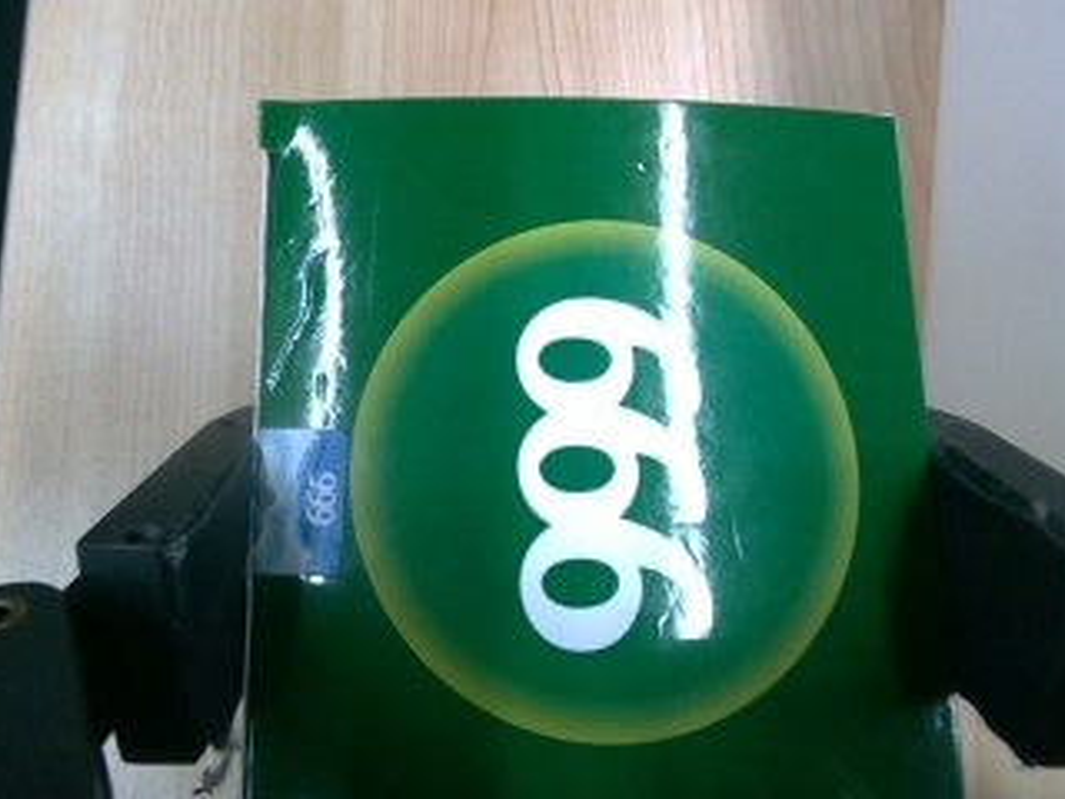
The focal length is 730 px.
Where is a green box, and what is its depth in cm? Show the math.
Position in the image: (597, 597)
Opposite edges: (261, 449), (926, 449)
Size in the image = 926 - 261 = 665 px
Physical size ~ 7.7 cm
Depth = focal length * physical size / size in the image = 730 * 7.7 / 665 = 8.5 cm
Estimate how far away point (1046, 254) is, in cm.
20.1
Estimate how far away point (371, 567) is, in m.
0.08
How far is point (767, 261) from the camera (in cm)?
8.6
